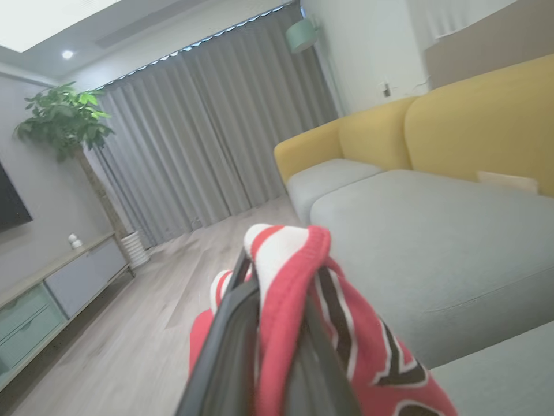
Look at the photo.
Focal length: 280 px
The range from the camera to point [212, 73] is 345 centimeters.
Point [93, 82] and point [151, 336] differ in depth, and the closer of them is point [151, 336].
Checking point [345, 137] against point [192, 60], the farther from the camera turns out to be point [192, 60].
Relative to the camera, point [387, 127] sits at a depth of 167 centimeters.
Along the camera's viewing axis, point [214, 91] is 350 centimeters out.
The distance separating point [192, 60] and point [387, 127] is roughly 274 centimeters.
